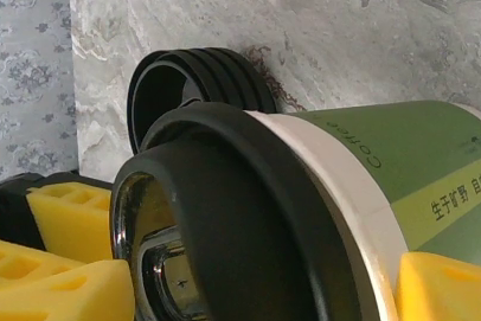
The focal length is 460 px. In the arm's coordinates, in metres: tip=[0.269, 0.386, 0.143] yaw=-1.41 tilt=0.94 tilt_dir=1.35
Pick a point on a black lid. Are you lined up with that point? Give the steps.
Black lid: at (168, 66)
Going straight down, the gripper lands at: (263, 277)
Offset right in the image ≈ -0.170 m
Offset up in the image ≈ 0.034 m
Image right, in the arm's axes = (cos(yaw), sin(yaw)) = (cos(-1.41), sin(-1.41)) = (0.160, -0.987)
Image up, in the arm's axes = (-sin(yaw), cos(yaw)) = (0.987, 0.160)
Move = offset right × image right + offset up × image up = -0.170 × (0.160, -0.987) + 0.034 × (0.987, 0.160) = (0.006, 0.173) m
Target = tip + move = (0.269, 0.386) + (0.006, 0.173) = (0.275, 0.559) m
Distance to move = √(0.006² + 0.173²) = 0.173 m
Lined up (within 0.02 m)? 0.173 ≥ 0.02, so no
